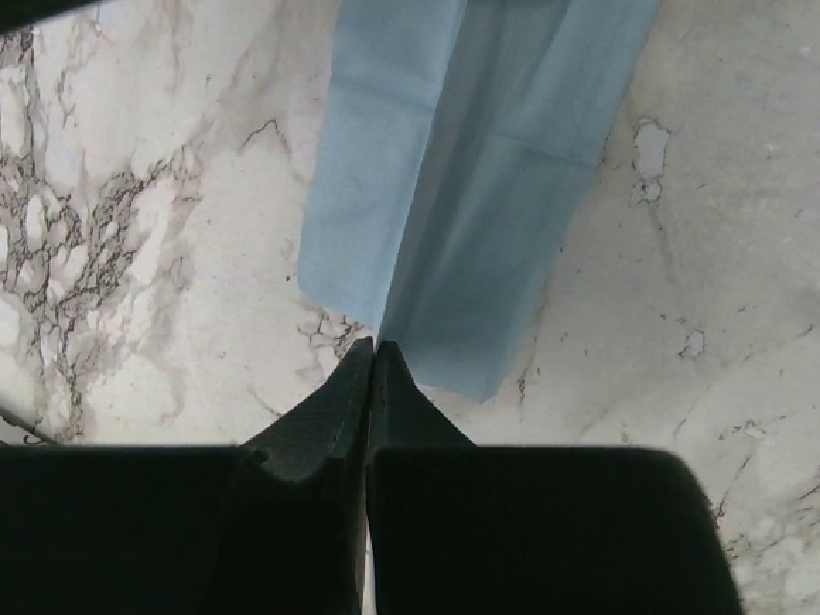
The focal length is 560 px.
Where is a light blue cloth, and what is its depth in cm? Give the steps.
Location: (477, 91)
Edges: (333, 74), (591, 175)
Span in the image = √((591 - 333)² + (175 - 74)²) = 277 px
Actual span ≈ 7.5 cm
Distance = focal length · actual span / span in the image = 560 · 7.5 / 277 = 15.2 cm
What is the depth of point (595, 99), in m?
0.133
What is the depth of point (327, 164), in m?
0.166
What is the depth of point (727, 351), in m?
0.146
